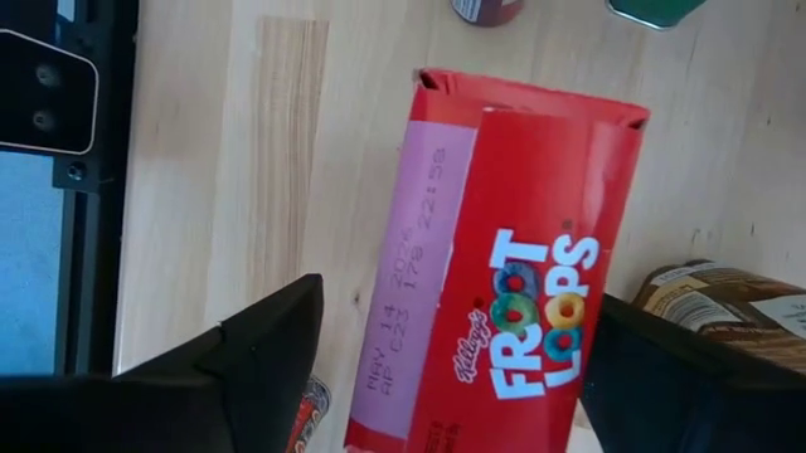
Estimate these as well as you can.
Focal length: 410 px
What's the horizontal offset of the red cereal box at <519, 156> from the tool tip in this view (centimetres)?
0.8 centimetres to the right

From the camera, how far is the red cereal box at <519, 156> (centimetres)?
6.3 centimetres

